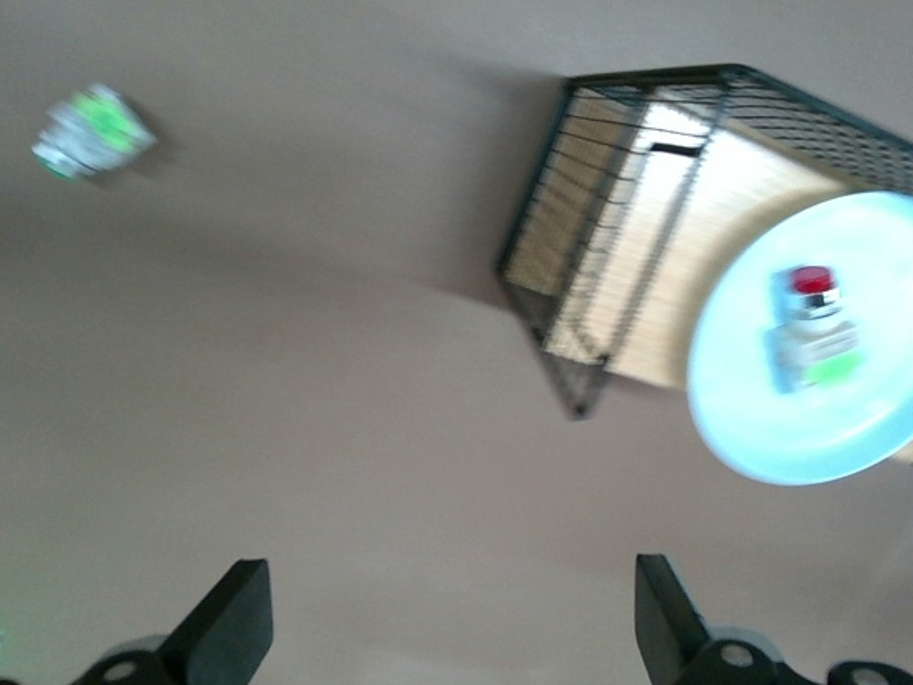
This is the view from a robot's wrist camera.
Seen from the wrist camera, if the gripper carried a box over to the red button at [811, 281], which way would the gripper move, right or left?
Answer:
right
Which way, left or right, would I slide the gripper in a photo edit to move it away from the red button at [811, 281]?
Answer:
left
